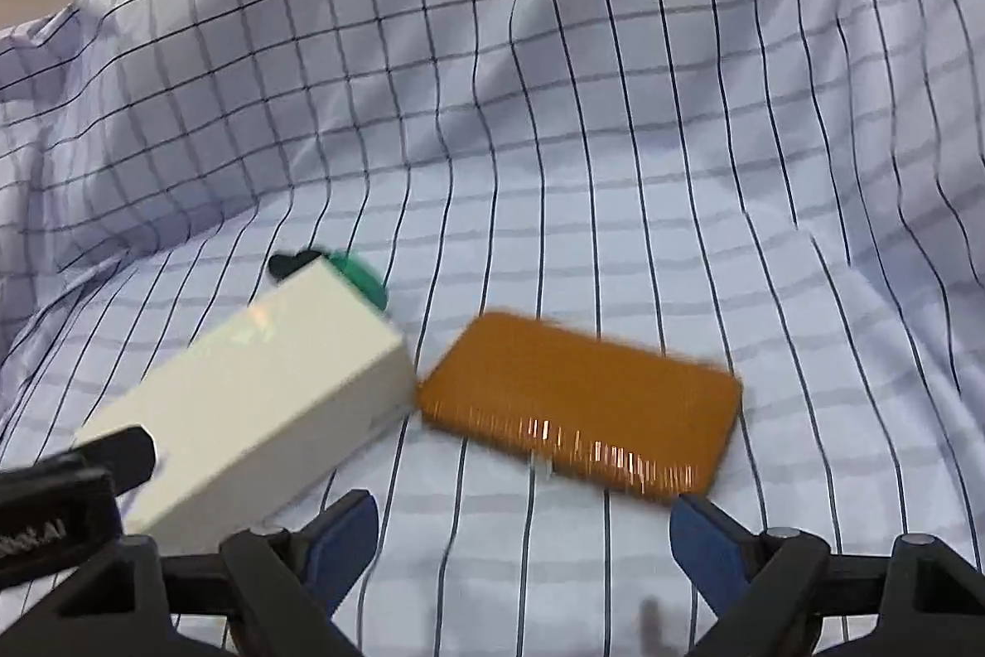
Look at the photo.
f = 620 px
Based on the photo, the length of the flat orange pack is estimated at 14.6 centimeters.
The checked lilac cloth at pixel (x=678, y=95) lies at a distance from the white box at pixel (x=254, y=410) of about 31.6 centimeters.
